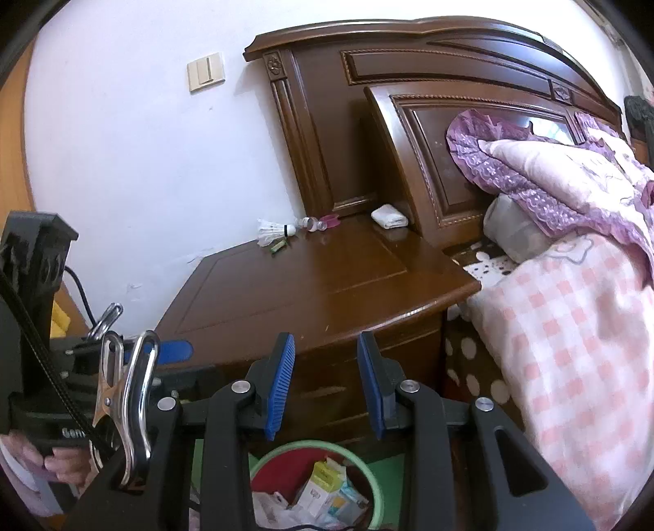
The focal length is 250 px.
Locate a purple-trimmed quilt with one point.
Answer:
[552,170]

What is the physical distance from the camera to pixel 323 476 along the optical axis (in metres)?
0.34

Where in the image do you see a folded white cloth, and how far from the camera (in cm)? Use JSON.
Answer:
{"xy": [389, 216], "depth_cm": 44.3}

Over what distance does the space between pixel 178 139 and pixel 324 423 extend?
671 mm

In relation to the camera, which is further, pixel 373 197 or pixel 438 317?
pixel 373 197

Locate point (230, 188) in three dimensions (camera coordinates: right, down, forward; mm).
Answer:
(-226, -199, 531)

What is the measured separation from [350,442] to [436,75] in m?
0.84

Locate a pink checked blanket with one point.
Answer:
(581,338)

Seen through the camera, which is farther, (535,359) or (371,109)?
(371,109)

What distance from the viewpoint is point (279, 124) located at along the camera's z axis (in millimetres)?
483

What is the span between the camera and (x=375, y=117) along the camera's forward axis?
0.40m

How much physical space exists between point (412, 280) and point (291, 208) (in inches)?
14.94

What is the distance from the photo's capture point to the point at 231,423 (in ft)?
0.19

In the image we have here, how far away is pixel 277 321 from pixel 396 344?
0.15 m

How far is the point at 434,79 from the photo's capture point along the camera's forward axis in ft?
1.42

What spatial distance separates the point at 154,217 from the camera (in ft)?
1.71

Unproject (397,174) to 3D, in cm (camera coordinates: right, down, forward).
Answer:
(12.3, -17.4, 40.5)

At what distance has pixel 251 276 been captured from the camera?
1.339ft

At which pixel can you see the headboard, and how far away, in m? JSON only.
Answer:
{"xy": [409, 102], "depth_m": 0.383}

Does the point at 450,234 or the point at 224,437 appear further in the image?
the point at 450,234

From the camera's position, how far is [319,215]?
0.56 meters

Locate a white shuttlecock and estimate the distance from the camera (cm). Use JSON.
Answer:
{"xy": [271, 231], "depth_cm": 51.5}
